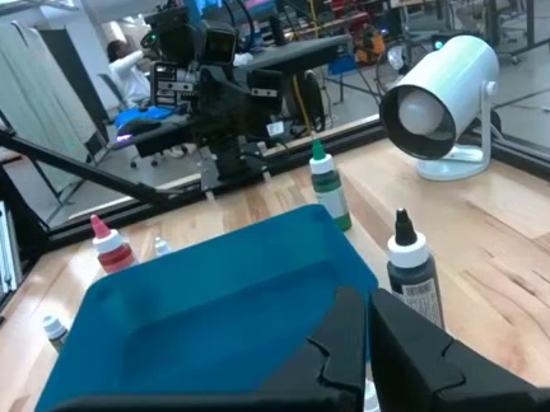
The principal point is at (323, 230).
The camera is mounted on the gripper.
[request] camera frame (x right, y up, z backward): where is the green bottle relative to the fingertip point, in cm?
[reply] [-0.6, 7.3, -38.3]
